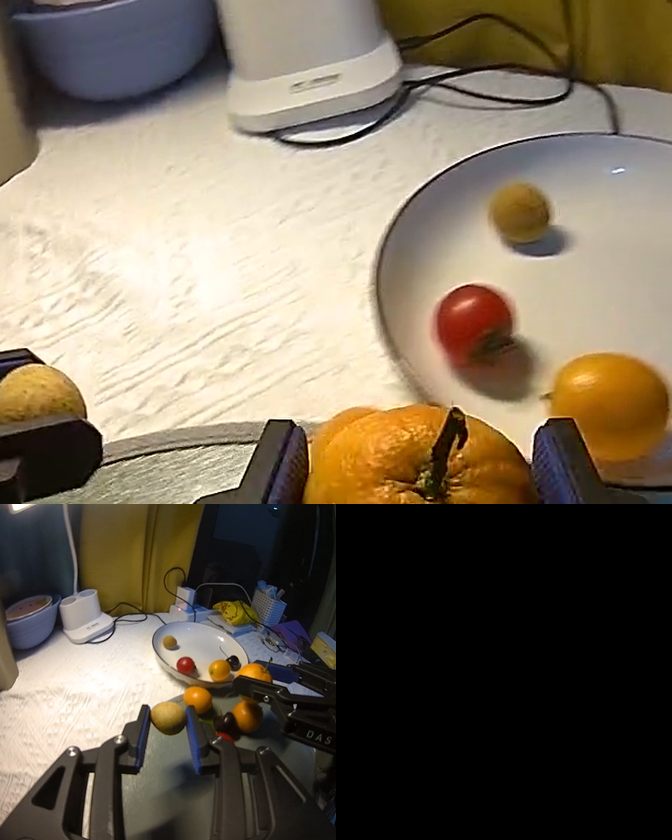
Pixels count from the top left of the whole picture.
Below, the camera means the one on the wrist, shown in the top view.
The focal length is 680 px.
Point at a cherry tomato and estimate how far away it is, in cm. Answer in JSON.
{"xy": [476, 320], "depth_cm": 21.5}
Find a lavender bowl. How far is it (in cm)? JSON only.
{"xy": [116, 29], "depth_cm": 34.1}
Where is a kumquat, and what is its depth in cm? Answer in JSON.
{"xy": [610, 403], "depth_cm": 18.1}
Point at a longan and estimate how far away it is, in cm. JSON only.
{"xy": [519, 211], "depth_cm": 26.4}
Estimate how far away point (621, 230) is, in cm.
27.7
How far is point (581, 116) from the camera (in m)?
0.368
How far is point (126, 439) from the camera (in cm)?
21.3
